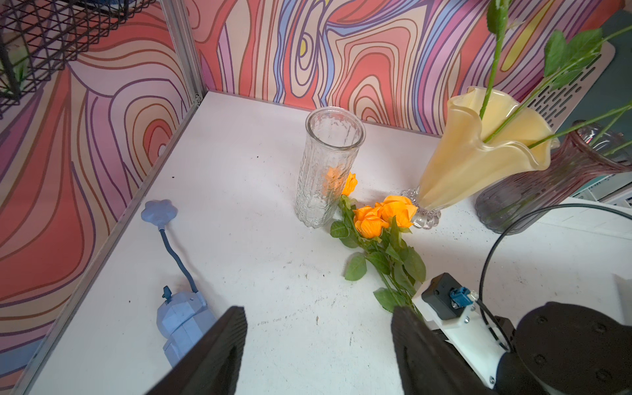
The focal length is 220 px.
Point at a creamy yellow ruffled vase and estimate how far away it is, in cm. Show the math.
Position in the image: (468, 163)
Edge pixels: (447, 107), (487, 186)
Size in the image = √((487 − 447)² + (186 − 107)²) = 89 px
Actual size ≈ 12.1 cm
Distance from the camera = focal length × actual size ÷ size in the image = 220 × 12.1 ÷ 89 = 29.9 cm
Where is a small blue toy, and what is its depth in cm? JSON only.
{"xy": [185, 320], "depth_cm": 26.5}
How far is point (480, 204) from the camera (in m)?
0.492
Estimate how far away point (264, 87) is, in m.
0.597
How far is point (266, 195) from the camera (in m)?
0.436
